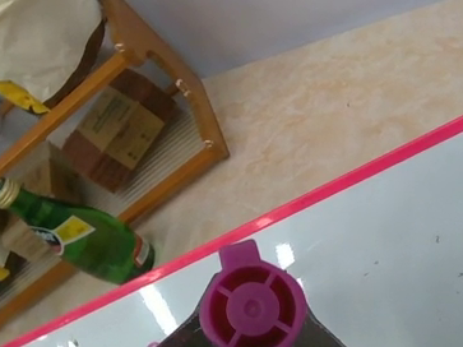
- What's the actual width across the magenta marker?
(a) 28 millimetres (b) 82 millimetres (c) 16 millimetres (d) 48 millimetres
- c
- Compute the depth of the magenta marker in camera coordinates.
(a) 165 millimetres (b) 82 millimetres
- b
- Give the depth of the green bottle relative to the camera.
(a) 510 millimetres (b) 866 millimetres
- a
